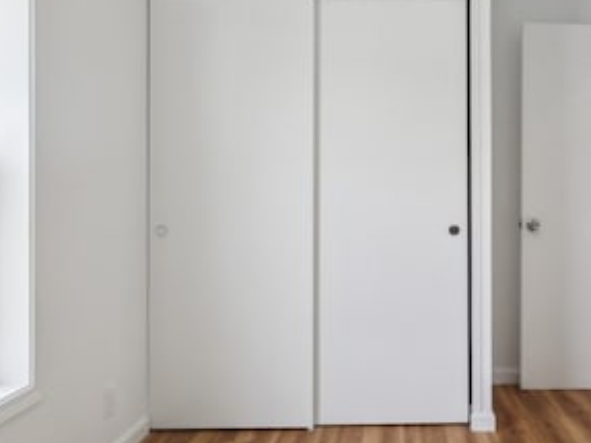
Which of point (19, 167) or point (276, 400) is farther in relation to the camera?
point (276, 400)

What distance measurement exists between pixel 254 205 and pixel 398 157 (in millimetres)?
709

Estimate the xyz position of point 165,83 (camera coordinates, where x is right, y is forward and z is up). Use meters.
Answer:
(-0.57, 2.81, 0.65)

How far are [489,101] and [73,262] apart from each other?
1.82 m

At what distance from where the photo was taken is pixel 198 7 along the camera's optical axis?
2761 millimetres

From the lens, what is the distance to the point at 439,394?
270cm

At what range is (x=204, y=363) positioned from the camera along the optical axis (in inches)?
113

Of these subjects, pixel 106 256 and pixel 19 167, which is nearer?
pixel 19 167

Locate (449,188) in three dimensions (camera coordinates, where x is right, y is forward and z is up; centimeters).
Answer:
(74, 263, 16)

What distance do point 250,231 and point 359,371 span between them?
0.84 meters

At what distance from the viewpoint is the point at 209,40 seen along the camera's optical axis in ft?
9.07

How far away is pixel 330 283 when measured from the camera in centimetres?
277

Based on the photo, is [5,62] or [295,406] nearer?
[5,62]

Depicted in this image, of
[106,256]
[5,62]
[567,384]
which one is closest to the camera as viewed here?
[5,62]

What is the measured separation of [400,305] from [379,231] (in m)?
0.37

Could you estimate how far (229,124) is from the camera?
277 centimetres

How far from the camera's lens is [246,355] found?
2.83 m

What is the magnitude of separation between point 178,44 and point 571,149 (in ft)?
6.91

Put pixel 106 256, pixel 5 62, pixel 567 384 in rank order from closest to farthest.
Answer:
pixel 5 62
pixel 106 256
pixel 567 384

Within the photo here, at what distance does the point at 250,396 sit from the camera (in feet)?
9.35

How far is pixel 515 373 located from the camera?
3177 millimetres

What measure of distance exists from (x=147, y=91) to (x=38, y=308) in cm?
114

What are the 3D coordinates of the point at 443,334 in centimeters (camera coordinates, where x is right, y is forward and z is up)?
(71, 268, -54)
